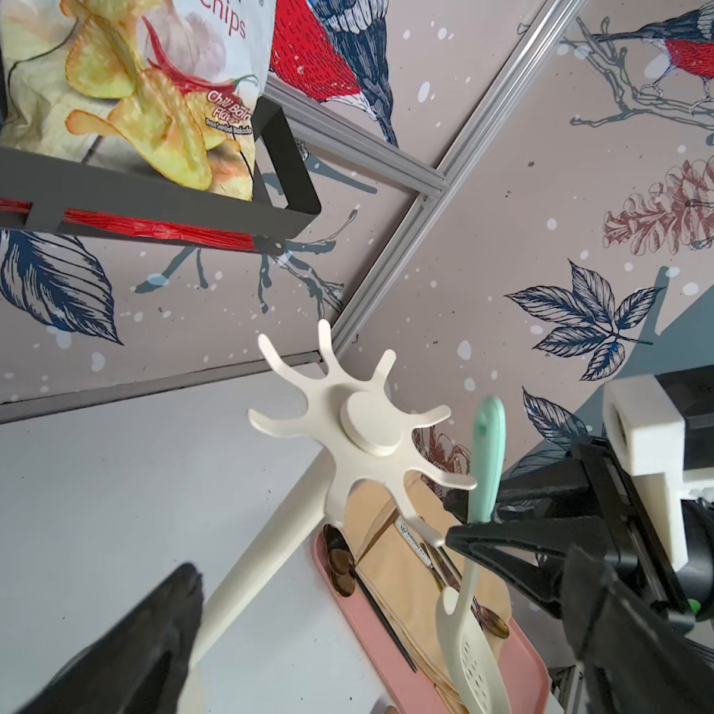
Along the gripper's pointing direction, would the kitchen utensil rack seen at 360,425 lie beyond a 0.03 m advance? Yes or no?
yes

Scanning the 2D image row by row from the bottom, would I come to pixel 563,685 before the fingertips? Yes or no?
Yes.

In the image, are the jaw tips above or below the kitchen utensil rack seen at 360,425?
The jaw tips appear below the kitchen utensil rack seen at 360,425 in the image.

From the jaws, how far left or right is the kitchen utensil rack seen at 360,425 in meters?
Just about 0.01 m to the left.

